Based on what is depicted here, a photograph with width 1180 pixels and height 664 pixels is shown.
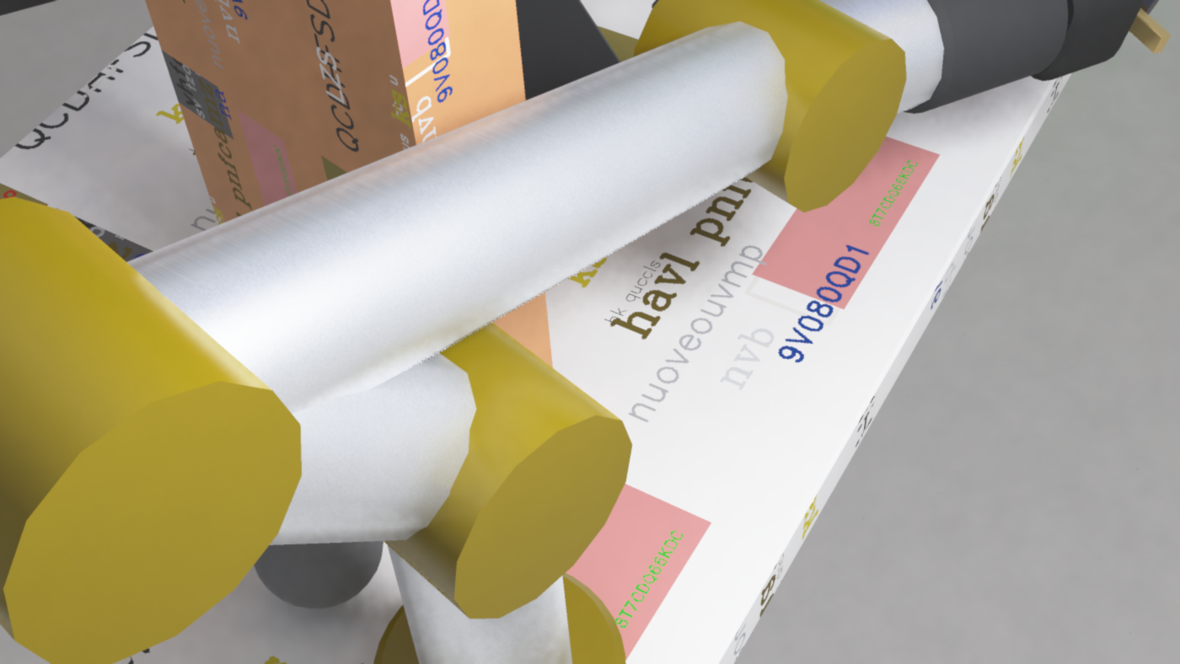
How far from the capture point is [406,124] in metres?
0.563

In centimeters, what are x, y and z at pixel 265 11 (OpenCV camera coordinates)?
(-12.3, -12.2, 58.7)

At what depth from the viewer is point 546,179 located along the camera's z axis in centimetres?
47.7

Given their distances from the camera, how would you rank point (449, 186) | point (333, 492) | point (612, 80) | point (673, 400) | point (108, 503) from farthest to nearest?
point (673, 400)
point (612, 80)
point (449, 186)
point (333, 492)
point (108, 503)

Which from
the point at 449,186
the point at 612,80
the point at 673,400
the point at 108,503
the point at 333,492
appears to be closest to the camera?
the point at 108,503

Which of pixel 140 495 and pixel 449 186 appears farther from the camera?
pixel 449 186

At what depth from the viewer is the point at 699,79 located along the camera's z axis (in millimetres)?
559

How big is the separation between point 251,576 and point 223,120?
0.665ft

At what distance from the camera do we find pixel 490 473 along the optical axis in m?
0.454

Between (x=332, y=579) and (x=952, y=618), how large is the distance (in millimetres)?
1010

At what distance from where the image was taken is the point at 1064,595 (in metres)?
1.533

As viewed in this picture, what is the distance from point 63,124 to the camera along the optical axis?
89.4 cm

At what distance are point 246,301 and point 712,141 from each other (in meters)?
0.222

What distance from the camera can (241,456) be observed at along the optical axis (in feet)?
1.164

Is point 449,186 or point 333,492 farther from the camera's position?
point 449,186

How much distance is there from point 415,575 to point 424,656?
6.7cm

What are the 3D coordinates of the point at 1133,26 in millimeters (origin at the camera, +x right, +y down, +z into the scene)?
(248, -140, 707)

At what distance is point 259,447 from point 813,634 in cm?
122.7

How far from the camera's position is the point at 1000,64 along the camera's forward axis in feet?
2.192

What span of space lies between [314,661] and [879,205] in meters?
0.378

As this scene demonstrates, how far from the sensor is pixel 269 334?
15.10 inches

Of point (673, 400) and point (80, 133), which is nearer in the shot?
point (673, 400)

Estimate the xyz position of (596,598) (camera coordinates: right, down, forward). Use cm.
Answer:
(0.3, 11.0, 63.8)
